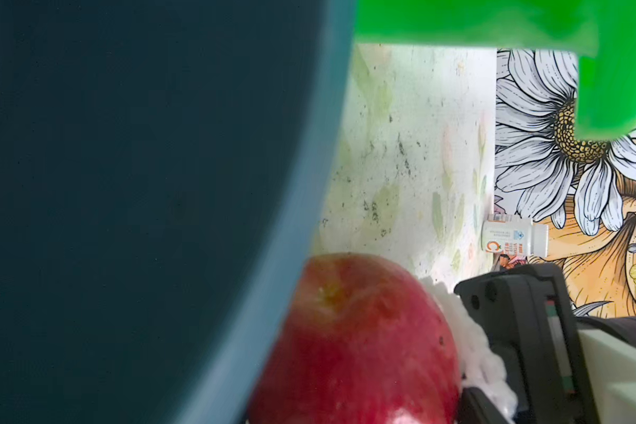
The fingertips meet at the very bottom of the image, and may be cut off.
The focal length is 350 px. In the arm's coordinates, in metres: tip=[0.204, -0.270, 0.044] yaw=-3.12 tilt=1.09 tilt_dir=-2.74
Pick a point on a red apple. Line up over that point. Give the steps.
Red apple: at (355, 380)
Spot straight below the gripper: (357, 410)
Gap right in the picture ≈ -0.008 m
Gap up in the picture ≈ 0.014 m
Picture right, in the arm's axes = (cos(yaw), sin(yaw)) = (cos(-3.12), sin(-3.12)) = (-1.000, -0.022)
Picture up, in the arm's axes = (-sin(yaw), cos(yaw)) = (0.022, -1.000)
Move = gap right * picture right + gap up * picture up = -0.008 * (-1.000, -0.022) + 0.014 * (0.022, -1.000) = (0.008, -0.014) m
New position = tip + move = (0.204, -0.270) + (0.008, -0.014) = (0.212, -0.284) m
Distance to move = sqrt(0.008^2 + (-0.014)^2) = 0.016 m
Lined up to begin with (within 0.02 m)? 0.016 < 0.02, so yes
